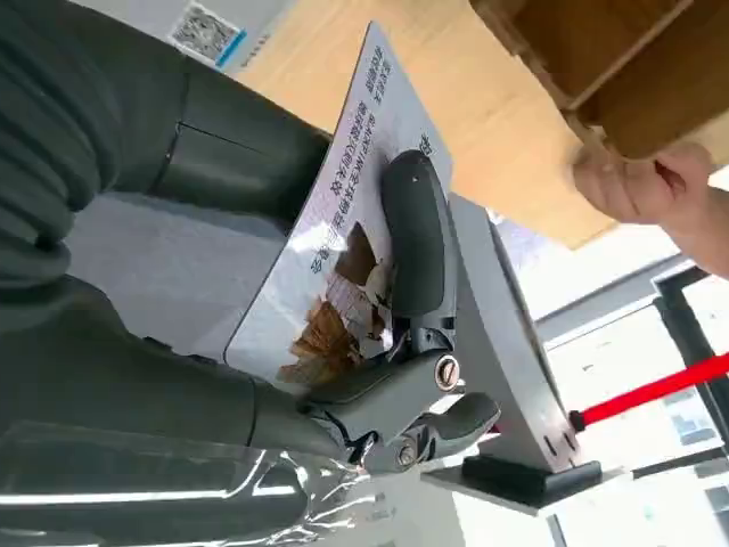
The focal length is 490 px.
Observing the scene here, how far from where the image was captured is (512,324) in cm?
127.6

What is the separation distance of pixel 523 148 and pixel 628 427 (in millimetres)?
3290

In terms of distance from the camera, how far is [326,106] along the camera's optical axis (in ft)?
0.984

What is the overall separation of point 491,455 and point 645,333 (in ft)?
8.044

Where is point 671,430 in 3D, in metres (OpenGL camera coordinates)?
(1.898, -0.972, -2.858)

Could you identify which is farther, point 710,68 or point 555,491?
point 555,491

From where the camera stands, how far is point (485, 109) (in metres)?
0.329

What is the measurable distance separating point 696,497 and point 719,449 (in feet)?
1.065

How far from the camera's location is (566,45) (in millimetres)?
163

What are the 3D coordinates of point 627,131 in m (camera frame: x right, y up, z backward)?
(0.096, 0.052, -0.171)

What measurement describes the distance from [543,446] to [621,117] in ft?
3.412

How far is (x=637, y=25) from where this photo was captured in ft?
0.472

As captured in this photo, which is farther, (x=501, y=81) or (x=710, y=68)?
(x=501, y=81)

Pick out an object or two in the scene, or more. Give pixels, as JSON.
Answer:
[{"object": "card", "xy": [332, 245]}]

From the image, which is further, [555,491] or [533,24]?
[555,491]

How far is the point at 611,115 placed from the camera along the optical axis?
0.580 ft

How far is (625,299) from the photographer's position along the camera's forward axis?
9.456ft

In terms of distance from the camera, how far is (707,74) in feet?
0.499
